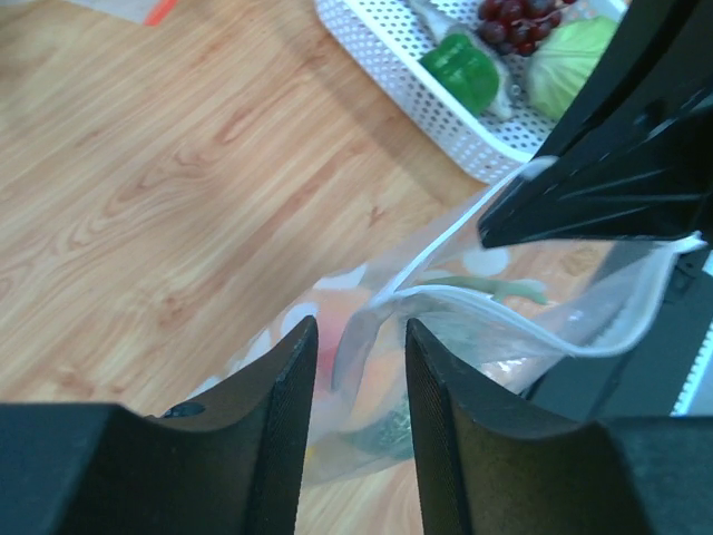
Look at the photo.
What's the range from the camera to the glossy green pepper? 360mm.
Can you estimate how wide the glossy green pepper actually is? 41mm.
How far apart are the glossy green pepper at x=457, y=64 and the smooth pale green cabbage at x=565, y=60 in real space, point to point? 123mm.
